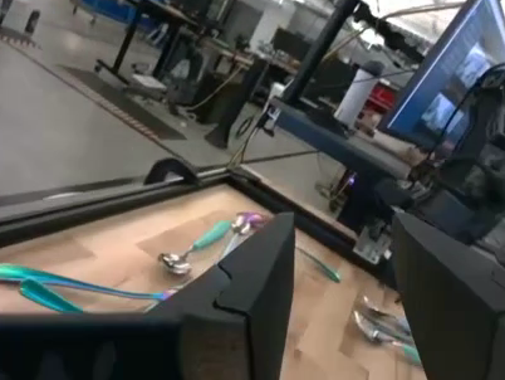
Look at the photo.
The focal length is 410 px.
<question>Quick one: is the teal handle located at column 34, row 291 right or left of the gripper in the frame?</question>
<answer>left</answer>
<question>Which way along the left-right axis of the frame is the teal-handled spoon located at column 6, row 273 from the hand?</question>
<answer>left</answer>
